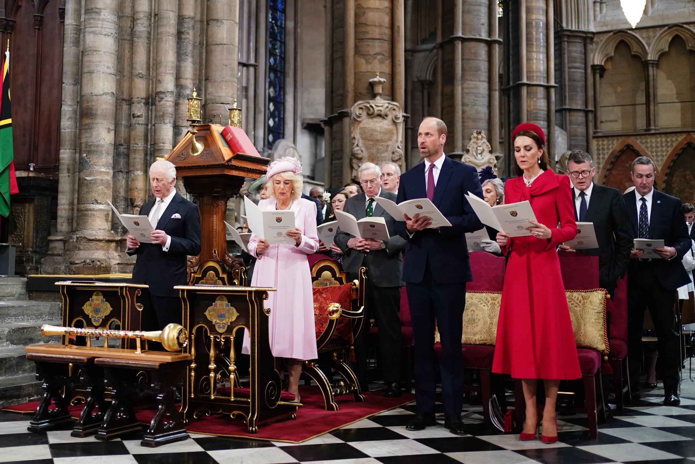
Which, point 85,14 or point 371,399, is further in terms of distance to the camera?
point 85,14

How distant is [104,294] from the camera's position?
4.57 meters

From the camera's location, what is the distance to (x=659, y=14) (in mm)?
23250

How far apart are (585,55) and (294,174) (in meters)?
20.9

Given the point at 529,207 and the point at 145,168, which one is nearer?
the point at 529,207

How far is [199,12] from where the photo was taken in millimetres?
8438

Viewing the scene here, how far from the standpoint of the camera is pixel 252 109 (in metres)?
18.3

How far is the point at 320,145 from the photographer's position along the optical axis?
2042 cm

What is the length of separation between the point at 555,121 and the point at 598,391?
64.8 ft

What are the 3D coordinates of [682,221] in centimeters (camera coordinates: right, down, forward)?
(262, -8, 538)

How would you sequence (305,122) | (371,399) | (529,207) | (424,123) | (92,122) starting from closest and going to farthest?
(529,207), (424,123), (371,399), (92,122), (305,122)

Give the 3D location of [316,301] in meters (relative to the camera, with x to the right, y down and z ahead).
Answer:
(-0.23, 0.52, 5.10)

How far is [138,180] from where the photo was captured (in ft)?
25.4

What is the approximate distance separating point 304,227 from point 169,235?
3.04ft

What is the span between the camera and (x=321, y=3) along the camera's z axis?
20375mm

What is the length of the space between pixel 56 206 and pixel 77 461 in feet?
20.3

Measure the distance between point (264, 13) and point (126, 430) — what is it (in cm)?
1652

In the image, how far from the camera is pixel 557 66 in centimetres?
2314

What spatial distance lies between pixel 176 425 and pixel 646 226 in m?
3.86

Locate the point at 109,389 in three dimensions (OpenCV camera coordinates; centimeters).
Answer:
(-154, 102, 445)

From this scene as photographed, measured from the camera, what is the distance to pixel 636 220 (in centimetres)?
551

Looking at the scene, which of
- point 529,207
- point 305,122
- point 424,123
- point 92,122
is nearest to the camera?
point 529,207

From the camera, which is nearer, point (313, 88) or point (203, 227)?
point (203, 227)
